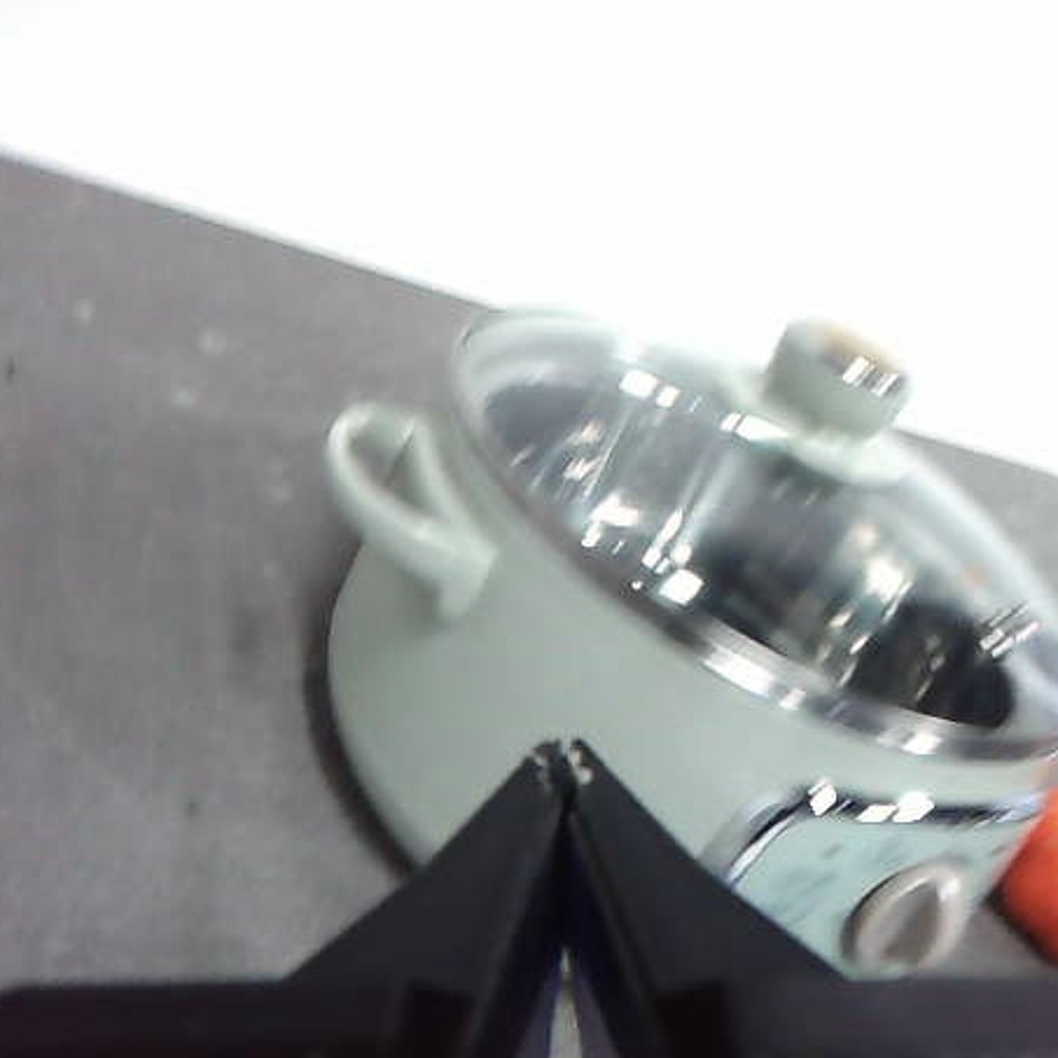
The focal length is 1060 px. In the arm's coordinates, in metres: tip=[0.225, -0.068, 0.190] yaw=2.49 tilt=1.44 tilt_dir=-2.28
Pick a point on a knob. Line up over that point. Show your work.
Knob: pixel (905, 923)
Spot straight below the gripper: below the image
Offset right in the image: about 0.143 m
Offset up in the image: about 0.108 m
Image right, in the arm's axes = (cos(yaw), sin(yaw)) = (cos(2.49), sin(2.49)) = (-0.795, 0.606)
Image up, in the arm's axes = (-sin(yaw), cos(yaw)) = (-0.606, -0.795)
Move = offset right * image right + offset up * image up = 0.143 * (-0.795, 0.606) + 0.108 * (-0.606, -0.795) = (-0.179, 0.001) m
Goal = tip + move = (0.225, -0.068) + (-0.179, 0.001) = (0.046, -0.067) m
Length of the move = sqrt((-0.179)^2 + 0.001^2) = 0.179 m
Lined up before moving (within 0.02 m)? 0.179 >= 0.02, so no
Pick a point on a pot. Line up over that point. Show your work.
Pot: pixel (811, 699)
Spot straight below the gripper: below the image
Offset right in the image: about 0.085 m
Offset up in the image: about 0.114 m
Image right, in the arm's axes = (cos(yaw), sin(yaw)) = (cos(2.49), sin(2.49)) = (-0.795, 0.606)
Image up, in the arm's axes = (-sin(yaw), cos(yaw)) = (-0.606, -0.795)
Move = offset right * image right + offset up * image up = 0.085 * (-0.795, 0.606) + 0.114 * (-0.606, -0.795) = (-0.137, -0.039) m
Goal = tip + move = (0.225, -0.068) + (-0.137, -0.039) = (0.088, -0.107) m
Length of the move = sqrt((-0.137)^2 + (-0.039)^2) = 0.142 m
Lined up before moving (within 0.02 m)? 0.142 >= 0.02, so no
